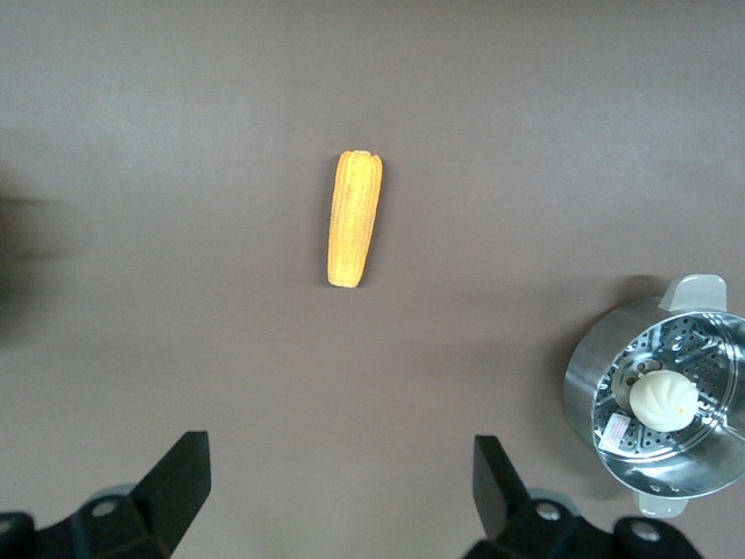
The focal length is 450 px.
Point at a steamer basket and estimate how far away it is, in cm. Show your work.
Pixel: (603, 359)
Endpoints: (623, 307), (721, 488)
Size in the image = √((721 − 623)² + (488 − 307)²) = 206 px
Actual size ≈ 25.1 cm
Distance = focal length × actual size / size in the image = 450 × 25.1 / 206 = 54.8 cm
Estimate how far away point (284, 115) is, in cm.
51.6
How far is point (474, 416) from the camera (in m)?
0.601
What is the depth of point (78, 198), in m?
0.525
